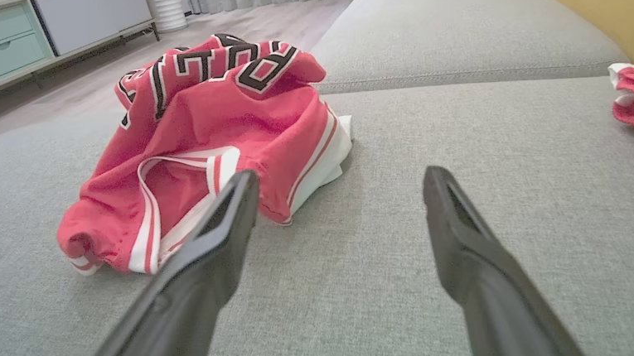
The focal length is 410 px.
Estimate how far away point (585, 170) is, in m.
0.276
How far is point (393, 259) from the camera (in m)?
0.233
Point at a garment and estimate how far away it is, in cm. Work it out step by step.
Location: (229, 114)
Opposite edges: (81, 190), (323, 103)
Size in pixels = sqrt((323 - 81)**2 + (190 - 103)**2) = 257 px
True size ~ 18.2 cm
Distance from the camera = focal length * true size / size in pixels = 410 * 18.2 / 257 = 29.0 cm
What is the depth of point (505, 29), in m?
0.679
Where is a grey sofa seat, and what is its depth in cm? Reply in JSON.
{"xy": [454, 26], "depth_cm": 72.2}
